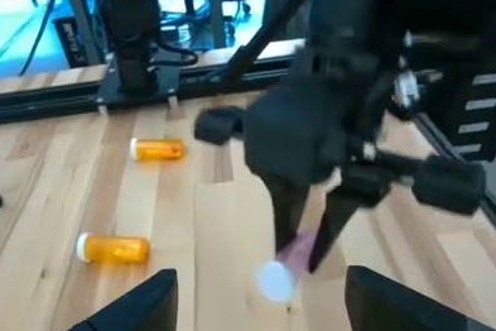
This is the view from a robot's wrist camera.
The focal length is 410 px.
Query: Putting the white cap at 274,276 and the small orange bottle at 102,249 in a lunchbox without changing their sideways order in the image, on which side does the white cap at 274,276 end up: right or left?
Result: right
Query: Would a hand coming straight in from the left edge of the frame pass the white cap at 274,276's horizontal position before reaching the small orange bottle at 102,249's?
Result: no
